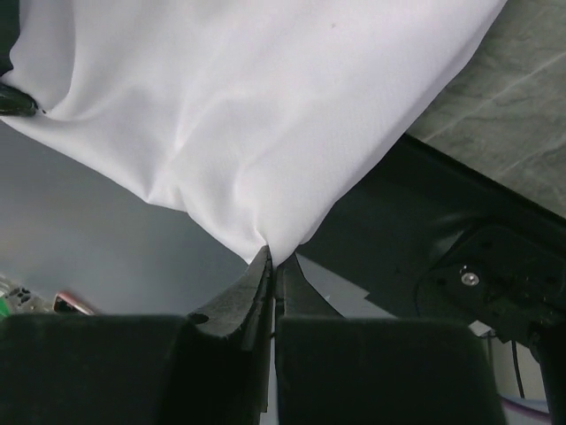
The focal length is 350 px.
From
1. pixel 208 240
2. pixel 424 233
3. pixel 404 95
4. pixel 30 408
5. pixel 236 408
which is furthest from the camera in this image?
pixel 208 240

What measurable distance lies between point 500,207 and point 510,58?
77 mm

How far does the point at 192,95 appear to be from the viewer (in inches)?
7.23

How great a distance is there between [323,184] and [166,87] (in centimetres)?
10.6

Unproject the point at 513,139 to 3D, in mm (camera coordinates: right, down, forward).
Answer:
(108, -35, 167)

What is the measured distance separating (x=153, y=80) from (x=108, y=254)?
0.27 metres

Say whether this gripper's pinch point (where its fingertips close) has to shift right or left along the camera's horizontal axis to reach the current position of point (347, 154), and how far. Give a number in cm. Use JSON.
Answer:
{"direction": "right", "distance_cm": 2.9}

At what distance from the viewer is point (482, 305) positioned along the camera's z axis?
0.732 ft

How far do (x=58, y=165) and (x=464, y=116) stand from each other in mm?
341

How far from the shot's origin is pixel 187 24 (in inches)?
6.76

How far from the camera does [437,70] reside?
0.13 metres

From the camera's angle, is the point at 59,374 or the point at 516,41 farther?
the point at 516,41

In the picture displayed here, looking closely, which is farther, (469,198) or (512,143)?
(469,198)

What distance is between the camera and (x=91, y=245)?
0.39m

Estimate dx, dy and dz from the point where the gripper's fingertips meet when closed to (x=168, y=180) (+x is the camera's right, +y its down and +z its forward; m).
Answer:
(-0.059, -0.035, 0.034)

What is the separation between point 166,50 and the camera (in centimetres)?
17.9

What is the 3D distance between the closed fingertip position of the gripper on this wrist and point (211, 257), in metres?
0.18

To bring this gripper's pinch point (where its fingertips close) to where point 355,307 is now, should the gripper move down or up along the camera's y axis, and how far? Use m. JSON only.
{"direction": "down", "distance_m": 0.059}

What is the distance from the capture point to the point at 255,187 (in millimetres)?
156

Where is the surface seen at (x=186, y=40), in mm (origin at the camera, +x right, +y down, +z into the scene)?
(-53, -87, 175)

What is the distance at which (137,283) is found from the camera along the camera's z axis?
402 mm

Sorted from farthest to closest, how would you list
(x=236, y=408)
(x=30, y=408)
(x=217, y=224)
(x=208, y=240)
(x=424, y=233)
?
(x=208, y=240)
(x=424, y=233)
(x=217, y=224)
(x=236, y=408)
(x=30, y=408)

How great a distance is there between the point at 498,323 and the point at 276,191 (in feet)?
0.60

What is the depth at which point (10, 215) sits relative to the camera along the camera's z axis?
424mm

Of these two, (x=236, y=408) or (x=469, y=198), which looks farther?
(x=469, y=198)

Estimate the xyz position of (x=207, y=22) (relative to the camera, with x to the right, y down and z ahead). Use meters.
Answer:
(-0.041, -0.092, 0.169)

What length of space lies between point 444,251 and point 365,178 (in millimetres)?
68
